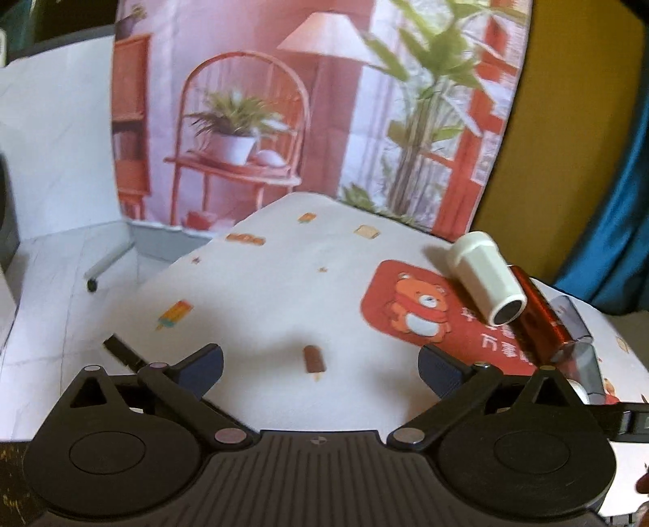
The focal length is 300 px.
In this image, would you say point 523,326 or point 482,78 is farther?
point 482,78

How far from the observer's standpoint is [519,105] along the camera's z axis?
0.541 meters

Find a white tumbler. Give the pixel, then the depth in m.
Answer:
(485, 280), 0.387 m

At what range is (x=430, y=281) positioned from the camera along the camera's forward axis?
1.505 feet

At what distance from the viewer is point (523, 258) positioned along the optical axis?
63.5 cm

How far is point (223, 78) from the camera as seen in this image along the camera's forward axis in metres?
0.678

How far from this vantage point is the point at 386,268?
0.469 m

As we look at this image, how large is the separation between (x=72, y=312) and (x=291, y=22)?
1.198 metres

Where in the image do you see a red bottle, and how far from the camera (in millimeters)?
(540, 316), 356 millimeters

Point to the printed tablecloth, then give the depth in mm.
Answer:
(260,284), 385 mm

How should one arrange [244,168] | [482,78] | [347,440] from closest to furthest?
[347,440] → [482,78] → [244,168]

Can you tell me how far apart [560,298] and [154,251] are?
131.3 centimetres

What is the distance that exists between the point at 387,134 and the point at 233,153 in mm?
430

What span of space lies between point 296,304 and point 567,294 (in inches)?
24.37

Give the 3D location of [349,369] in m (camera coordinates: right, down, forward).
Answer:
(0.030, 0.098, 0.303)

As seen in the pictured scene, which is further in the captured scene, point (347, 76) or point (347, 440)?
point (347, 76)

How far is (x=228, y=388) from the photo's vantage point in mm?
259

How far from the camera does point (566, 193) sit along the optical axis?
19.58 inches

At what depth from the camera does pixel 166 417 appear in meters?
0.072

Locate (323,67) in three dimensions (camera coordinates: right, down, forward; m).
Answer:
(0.010, -0.509, 0.625)
